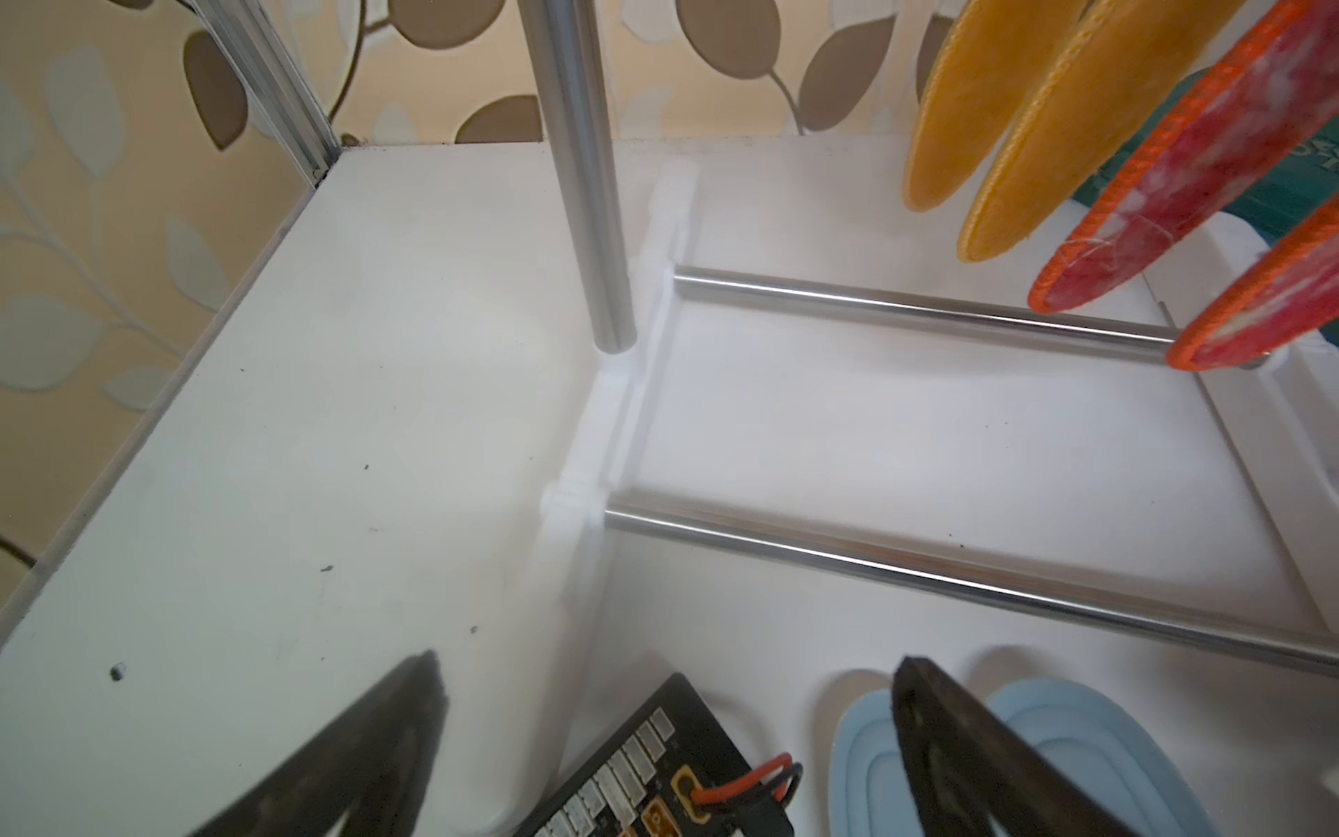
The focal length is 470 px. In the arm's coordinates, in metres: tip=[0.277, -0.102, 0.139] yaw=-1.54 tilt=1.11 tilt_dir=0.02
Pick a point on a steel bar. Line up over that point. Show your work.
Steel bar: pixel (653, 515)
Going straight down, the gripper lands at: (668, 731)
Gap right in the image ~ -0.007 m
Gap up in the image ~ 0.088 m
Image right, in the arm's axes = (cos(yaw), sin(yaw)) = (cos(-1.54), sin(-1.54)) = (0.031, -1.000)
Image up, in the arm's axes = (-sin(yaw), cos(yaw)) = (1.000, 0.031)
Move = gap right * image right + gap up * image up = -0.007 * (0.031, -1.000) + 0.088 * (1.000, 0.031) = (0.088, 0.010) m
Goal = tip + move = (0.277, -0.102) + (0.088, 0.010) = (0.365, -0.092) m
Distance to move = sqrt(0.088**2 + 0.010**2) = 0.089 m
Lined up before moving (within 0.02 m)? 0.089 >= 0.02, so no
